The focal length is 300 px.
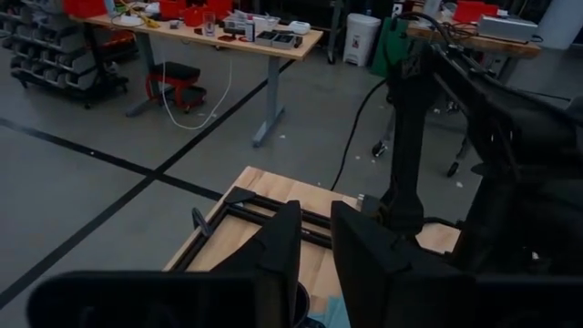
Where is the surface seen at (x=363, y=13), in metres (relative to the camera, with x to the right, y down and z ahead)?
(1.104, -2.451, 4.664)

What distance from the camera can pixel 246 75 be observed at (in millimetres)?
3841

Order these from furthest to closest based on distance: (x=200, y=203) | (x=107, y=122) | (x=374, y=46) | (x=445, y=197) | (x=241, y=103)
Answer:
(x=374, y=46)
(x=241, y=103)
(x=107, y=122)
(x=445, y=197)
(x=200, y=203)

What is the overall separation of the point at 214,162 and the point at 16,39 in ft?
7.62

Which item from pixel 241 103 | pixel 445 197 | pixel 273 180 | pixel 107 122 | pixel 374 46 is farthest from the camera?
pixel 374 46

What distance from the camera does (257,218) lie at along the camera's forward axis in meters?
0.70

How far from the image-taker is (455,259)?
1.143 feet

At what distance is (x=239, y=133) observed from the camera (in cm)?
271.8

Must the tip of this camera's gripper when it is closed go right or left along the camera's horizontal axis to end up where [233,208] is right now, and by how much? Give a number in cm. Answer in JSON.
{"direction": "left", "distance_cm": 15.7}

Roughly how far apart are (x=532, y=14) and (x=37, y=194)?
7275mm

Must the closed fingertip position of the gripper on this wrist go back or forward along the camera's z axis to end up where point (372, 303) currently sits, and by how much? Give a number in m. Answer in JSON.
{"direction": "back", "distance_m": 0.041}

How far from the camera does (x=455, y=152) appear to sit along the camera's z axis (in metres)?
2.77

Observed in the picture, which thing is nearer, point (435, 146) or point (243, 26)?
point (243, 26)

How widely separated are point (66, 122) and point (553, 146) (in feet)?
10.76

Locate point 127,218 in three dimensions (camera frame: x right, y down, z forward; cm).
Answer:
(-103.1, 31.6, 181.3)

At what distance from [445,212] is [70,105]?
3492mm

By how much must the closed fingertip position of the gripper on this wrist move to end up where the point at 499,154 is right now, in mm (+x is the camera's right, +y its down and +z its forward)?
(193, -32, 178)

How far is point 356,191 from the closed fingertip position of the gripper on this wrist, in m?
2.23

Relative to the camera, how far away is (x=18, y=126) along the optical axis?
2.50 m

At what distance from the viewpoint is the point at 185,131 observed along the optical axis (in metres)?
2.66

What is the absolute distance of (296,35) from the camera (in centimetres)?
231.6

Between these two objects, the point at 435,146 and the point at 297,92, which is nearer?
the point at 435,146

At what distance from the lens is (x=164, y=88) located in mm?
2964

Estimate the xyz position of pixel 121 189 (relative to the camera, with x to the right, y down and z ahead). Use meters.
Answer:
(-1.183, 0.150, 2.015)

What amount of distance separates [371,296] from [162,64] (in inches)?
128.17

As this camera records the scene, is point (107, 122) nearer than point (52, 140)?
No

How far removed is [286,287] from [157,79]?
10.534ft
